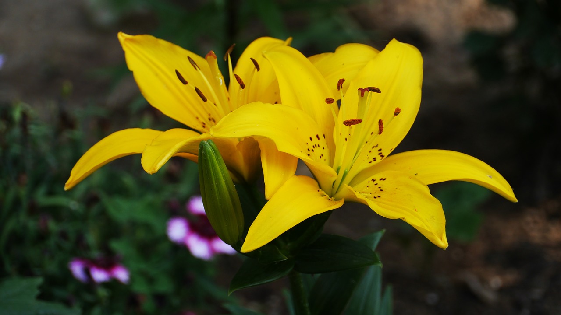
Q: Checking: how far is the point at (336, 131) from my camera right now?
A: Somewhere near 18.0 inches.
Q: Can you tell how far the yellow lily flower at pixel (352, 143) is from the camera?
A: The depth is 18.3 inches.
Q: How far would I have to move to get from the narrow leaf at pixel (334, 255) to the flower cluster at pixel (290, 131) in a straight line?
A: approx 3.1 inches
Q: What's the range from the camera to the point at (341, 174)?
A: 18.1 inches or so.
